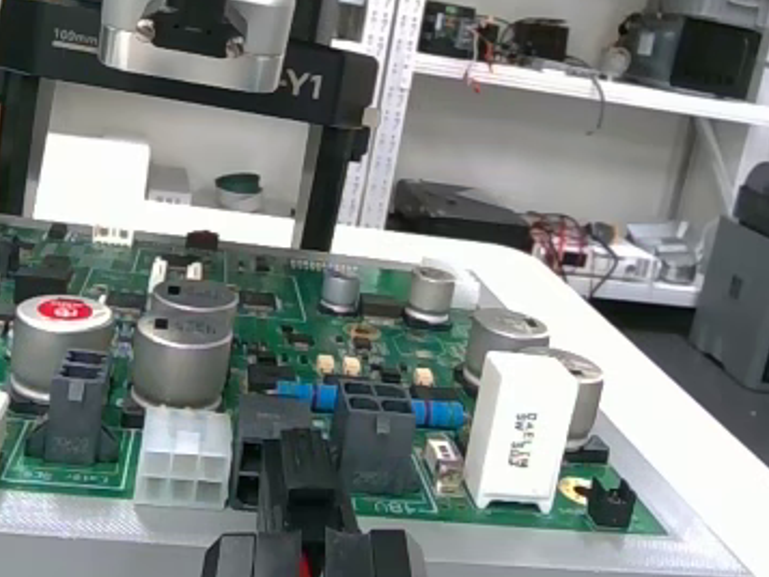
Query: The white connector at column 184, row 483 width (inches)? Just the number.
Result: 0.6
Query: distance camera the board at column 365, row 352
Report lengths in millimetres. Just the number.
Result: 217
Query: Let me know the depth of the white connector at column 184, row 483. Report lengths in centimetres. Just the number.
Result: 13.8
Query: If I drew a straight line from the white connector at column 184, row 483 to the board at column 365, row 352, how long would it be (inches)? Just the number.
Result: 3.4
